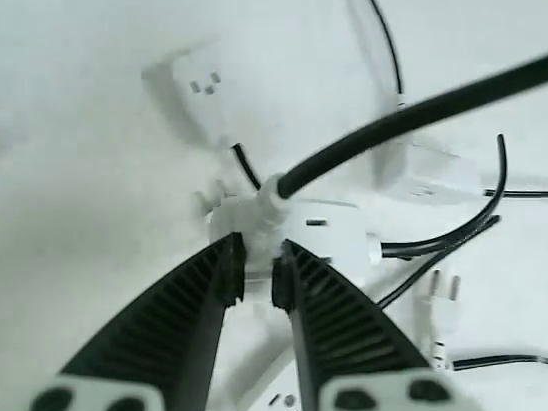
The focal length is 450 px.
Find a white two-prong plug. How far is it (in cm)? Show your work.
Pixel: (443, 308)
Endpoints: (428, 320), (458, 320)
Span in the image = 458 - 428 = 30 px
True span ~ 1.7 cm
Depth = focal length * true span / span in the image = 450 * 1.7 / 30 = 25.5 cm
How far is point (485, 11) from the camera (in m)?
0.293
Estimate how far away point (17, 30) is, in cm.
23.9
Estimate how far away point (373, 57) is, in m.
0.274
